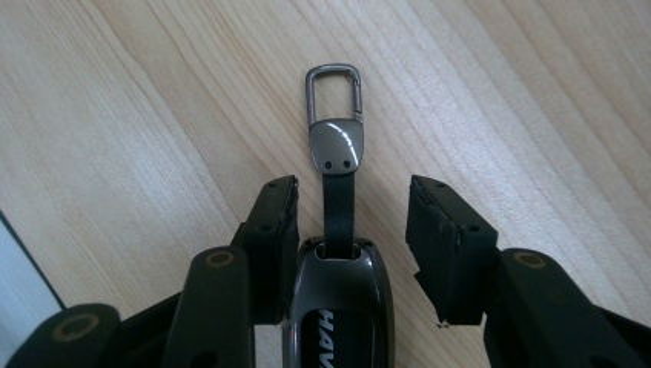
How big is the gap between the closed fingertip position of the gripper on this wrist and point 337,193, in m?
0.01

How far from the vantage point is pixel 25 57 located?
142 millimetres

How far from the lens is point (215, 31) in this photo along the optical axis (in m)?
0.14

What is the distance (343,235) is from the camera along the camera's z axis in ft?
0.40

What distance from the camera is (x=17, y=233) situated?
0.15 m

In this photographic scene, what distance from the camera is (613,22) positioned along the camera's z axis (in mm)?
124

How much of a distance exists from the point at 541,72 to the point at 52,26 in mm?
200

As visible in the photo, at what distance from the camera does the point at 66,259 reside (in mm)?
144

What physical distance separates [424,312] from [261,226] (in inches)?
3.57

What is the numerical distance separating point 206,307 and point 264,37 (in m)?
0.11

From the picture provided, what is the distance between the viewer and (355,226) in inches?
5.32

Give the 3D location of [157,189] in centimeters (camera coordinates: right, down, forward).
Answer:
(-7.1, 0.2, 14.0)

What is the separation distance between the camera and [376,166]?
0.437 ft

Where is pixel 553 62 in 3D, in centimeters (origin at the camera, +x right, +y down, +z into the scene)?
(8.7, -4.6, 12.6)

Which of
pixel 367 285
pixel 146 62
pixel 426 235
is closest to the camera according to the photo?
pixel 426 235

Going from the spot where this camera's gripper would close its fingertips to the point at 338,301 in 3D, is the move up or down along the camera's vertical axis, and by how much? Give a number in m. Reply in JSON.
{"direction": "down", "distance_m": 0.035}

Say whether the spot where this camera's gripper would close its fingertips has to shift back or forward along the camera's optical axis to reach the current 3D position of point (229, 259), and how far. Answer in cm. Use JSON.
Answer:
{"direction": "back", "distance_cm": 4.4}

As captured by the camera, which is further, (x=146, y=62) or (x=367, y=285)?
(x=146, y=62)

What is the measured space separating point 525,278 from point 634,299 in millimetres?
109

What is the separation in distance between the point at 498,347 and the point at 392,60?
10.4 centimetres

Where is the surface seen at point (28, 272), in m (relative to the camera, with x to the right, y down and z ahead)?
(-0.130, 0.039, 0.146)

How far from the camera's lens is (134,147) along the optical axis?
5.52 inches

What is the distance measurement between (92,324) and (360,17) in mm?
129

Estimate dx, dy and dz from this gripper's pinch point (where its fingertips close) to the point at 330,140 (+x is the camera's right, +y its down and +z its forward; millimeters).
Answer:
(-7, -23, 13)

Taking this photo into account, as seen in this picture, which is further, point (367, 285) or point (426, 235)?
point (367, 285)

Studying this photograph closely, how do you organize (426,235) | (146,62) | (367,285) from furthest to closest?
(146,62) > (367,285) > (426,235)
